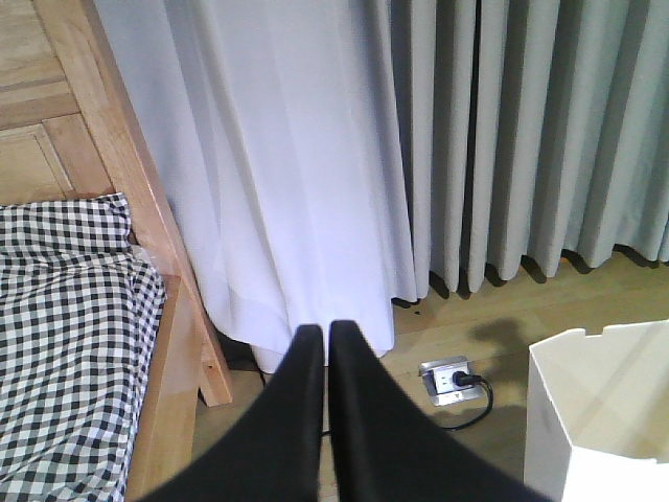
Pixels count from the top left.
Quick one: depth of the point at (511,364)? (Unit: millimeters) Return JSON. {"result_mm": 1258}
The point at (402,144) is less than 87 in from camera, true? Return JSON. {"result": true}
